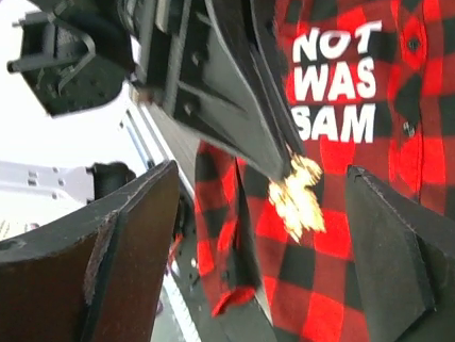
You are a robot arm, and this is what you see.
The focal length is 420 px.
if the hand moves 18 in straight ahead, does it still fall short of the garment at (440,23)
1) Yes
2) No
=> 2
Which way should I jog the tool to line it up with the garment, left or right?
1) right
2) left
=> 1
